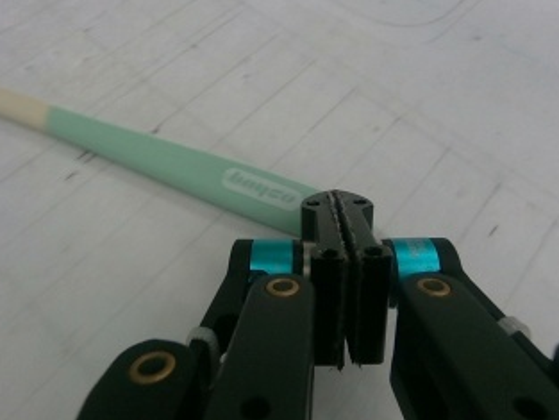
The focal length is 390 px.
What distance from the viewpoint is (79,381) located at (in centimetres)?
9.7

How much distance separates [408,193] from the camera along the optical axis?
0.121 m

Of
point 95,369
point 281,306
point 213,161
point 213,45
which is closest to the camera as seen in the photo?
point 281,306

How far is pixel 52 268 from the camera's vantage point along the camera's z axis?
0.110 metres

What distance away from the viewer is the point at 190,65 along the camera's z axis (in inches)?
5.67

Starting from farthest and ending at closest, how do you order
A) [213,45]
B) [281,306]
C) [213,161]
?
1. [213,45]
2. [213,161]
3. [281,306]

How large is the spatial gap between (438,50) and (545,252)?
8.5 centimetres

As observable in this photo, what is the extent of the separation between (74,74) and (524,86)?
0.165 metres

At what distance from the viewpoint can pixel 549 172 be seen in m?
0.124

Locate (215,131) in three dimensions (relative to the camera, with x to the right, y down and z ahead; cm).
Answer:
(-2.1, -2.6, 13.1)

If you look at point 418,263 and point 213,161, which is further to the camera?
point 213,161

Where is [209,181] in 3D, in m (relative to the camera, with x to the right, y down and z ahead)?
(-0.021, -0.009, 0.119)

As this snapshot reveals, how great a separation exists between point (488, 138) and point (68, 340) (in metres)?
0.142

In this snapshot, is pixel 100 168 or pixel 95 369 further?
pixel 100 168

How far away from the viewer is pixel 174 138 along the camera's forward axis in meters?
0.129

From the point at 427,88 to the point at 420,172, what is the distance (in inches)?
1.46

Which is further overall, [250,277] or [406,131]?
[406,131]

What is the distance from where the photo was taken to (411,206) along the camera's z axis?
0.389 feet

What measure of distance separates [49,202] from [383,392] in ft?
0.357

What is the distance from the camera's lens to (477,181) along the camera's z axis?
12.3cm

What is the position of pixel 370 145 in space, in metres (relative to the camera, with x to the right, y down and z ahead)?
(0.031, -0.021, 0.129)

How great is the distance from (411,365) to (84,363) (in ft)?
0.261

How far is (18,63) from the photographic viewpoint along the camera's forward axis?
0.144 meters
